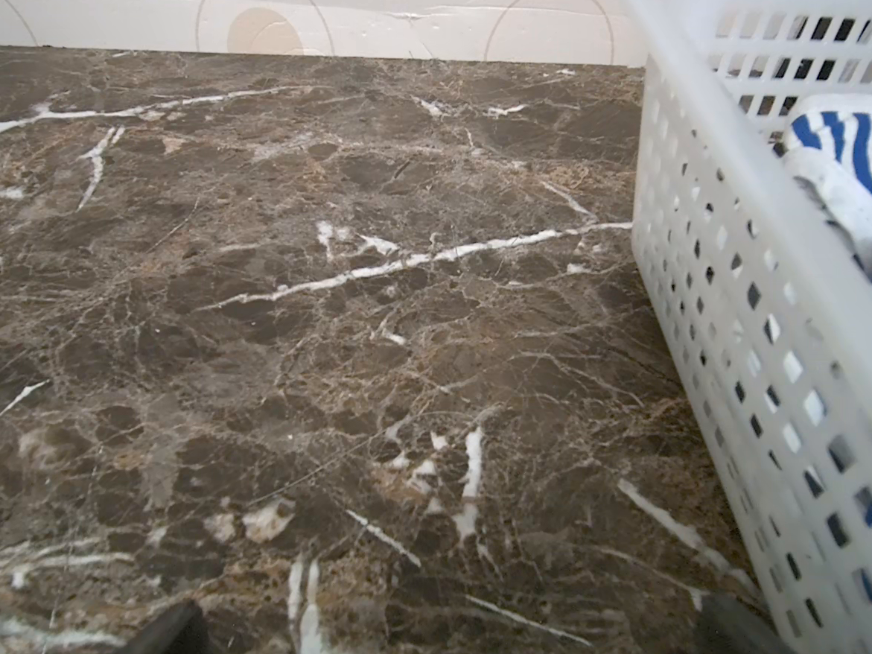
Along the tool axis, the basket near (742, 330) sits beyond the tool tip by 6.6 cm.
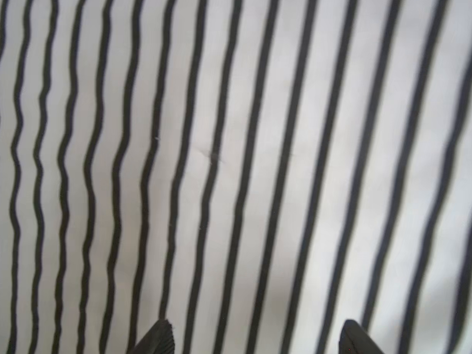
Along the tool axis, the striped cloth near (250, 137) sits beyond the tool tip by 6.9 cm.
